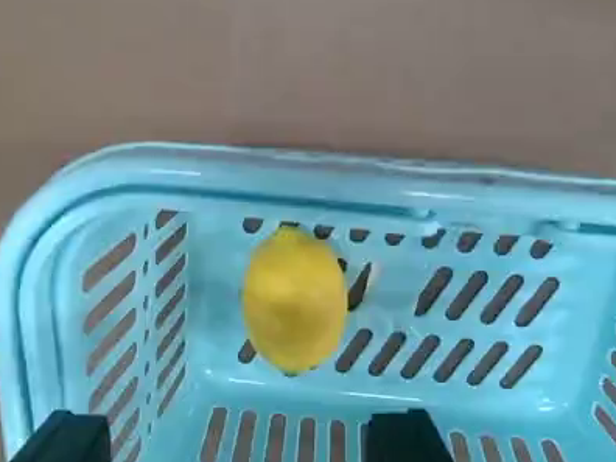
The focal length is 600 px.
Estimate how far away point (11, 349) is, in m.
0.204
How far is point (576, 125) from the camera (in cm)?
33.7
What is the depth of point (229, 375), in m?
0.405
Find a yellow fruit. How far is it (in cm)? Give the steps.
Location: (294, 301)
Endpoints: (243, 299), (346, 299)
Span in pixels = 346 − 243 = 103 px
Real span ≈ 5.7 cm
Distance from the camera = focal length × real span / span in pixels = 600 × 5.7 / 103 = 33.2 cm
